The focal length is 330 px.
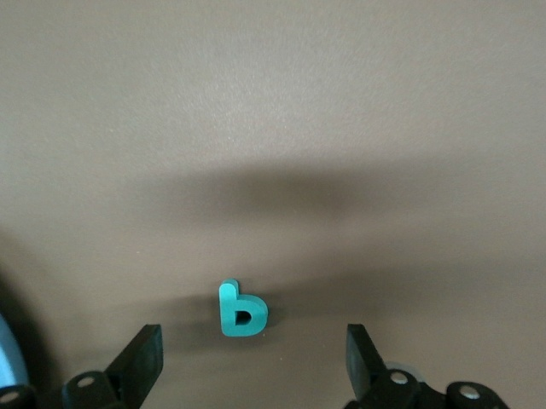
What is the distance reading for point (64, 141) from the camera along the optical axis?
0.558 feet

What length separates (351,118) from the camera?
0.165 meters

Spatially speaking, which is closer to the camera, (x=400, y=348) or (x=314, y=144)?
(x=314, y=144)

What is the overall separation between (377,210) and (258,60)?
0.097 meters

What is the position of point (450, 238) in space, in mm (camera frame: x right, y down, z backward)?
(93, 16, -175)

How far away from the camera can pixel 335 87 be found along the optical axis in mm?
162

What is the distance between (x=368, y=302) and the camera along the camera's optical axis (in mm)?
183

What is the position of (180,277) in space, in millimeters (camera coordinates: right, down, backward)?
(-53, 38, -182)

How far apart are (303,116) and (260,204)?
5.0cm

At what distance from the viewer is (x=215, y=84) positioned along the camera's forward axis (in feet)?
0.535

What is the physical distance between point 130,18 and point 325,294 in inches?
6.77

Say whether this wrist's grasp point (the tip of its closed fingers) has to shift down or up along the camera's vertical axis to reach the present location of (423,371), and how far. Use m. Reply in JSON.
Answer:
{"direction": "down", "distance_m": 0.033}

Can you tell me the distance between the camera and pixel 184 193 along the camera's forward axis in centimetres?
17.4

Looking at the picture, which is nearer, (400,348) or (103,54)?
(103,54)

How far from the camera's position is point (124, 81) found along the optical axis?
16.4cm

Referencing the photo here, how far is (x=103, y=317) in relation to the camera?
0.616 ft

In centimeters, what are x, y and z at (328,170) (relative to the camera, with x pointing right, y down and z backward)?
(2.7, -1.9, -17.0)

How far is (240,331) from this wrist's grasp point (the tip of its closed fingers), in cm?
1.9

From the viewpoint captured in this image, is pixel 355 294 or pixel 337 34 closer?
pixel 337 34

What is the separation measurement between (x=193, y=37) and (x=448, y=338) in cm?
21.1

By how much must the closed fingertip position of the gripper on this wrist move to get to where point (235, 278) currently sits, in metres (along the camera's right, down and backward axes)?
(-0.012, -0.024, -0.018)

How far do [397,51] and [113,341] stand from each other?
0.219 metres

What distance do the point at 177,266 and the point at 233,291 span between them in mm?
34

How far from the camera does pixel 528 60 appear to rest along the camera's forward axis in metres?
0.158

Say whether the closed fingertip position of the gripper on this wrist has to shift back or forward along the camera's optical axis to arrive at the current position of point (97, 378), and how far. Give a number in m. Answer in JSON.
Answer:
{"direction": "back", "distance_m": 0.058}
